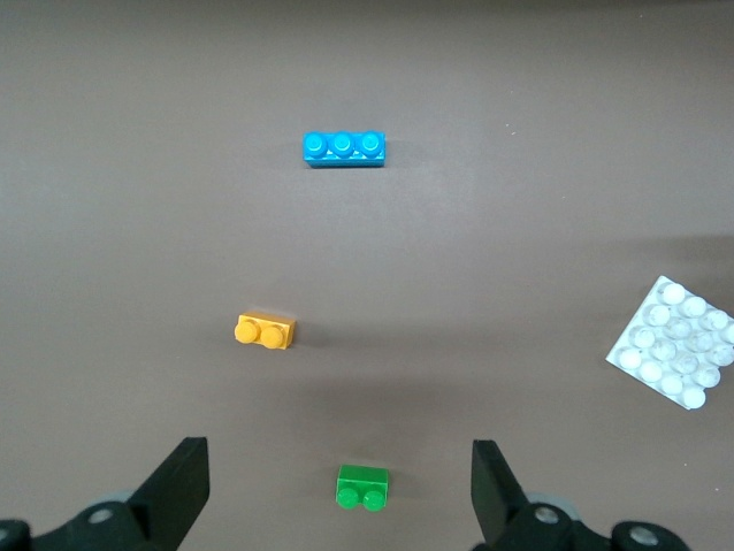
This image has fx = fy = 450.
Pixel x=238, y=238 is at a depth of 0.57 m.
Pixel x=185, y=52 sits 0.55 m from the camera.
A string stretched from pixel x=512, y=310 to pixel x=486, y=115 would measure 0.24 m.
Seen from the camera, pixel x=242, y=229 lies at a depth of 0.57 m.
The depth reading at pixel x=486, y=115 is 0.55 m.
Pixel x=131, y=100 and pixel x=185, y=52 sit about 0.09 m from each other.
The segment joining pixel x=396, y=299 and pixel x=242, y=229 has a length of 0.21 m.
